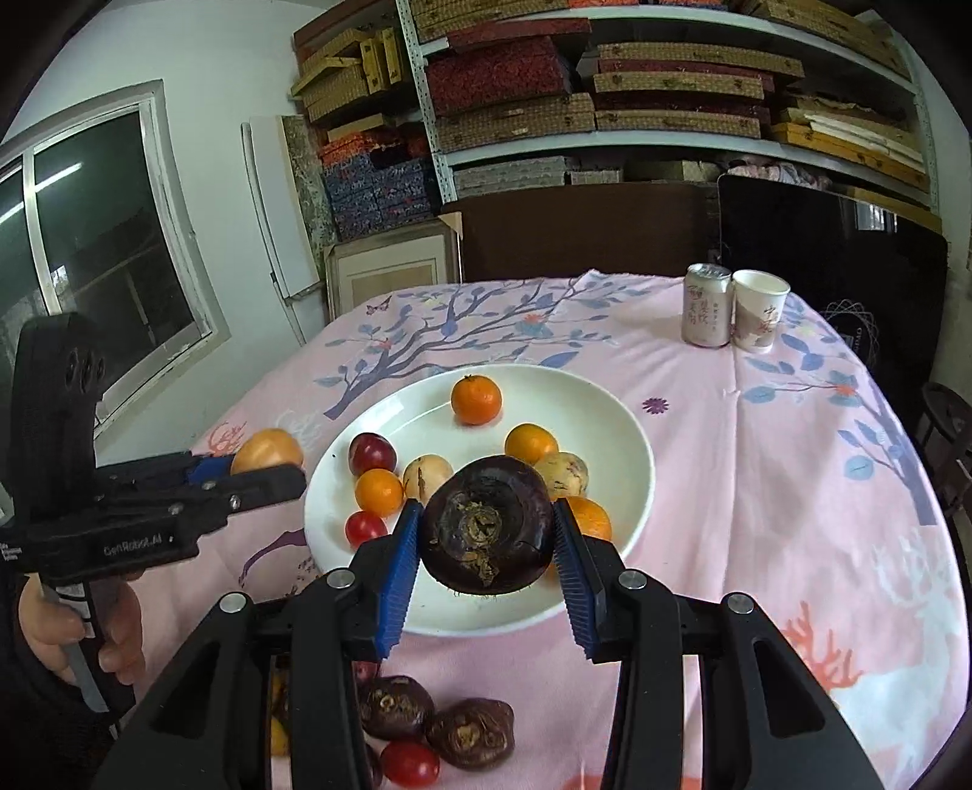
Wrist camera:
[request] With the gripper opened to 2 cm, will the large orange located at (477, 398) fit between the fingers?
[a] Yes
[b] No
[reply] b
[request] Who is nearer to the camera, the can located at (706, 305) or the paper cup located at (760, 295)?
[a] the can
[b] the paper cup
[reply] b
